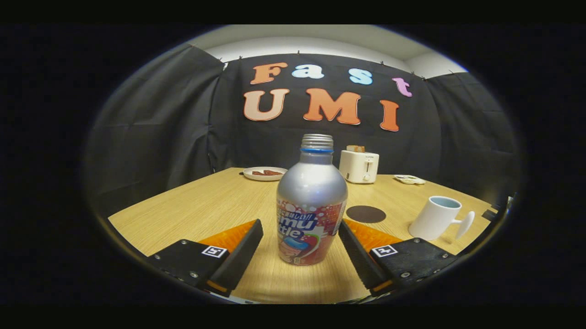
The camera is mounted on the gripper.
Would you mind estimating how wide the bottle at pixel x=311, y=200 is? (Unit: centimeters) Approx. 6.3 centimeters.
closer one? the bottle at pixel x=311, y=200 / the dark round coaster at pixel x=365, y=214 The bottle.
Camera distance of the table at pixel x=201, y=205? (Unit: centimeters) Approx. 30.5 centimeters.
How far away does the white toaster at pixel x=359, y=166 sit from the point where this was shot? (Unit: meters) Approx. 0.553 meters.
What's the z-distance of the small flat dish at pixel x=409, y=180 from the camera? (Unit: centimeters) Approx. 54.2 centimeters.
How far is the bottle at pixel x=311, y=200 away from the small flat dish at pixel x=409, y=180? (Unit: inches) Approx. 26.0 inches.
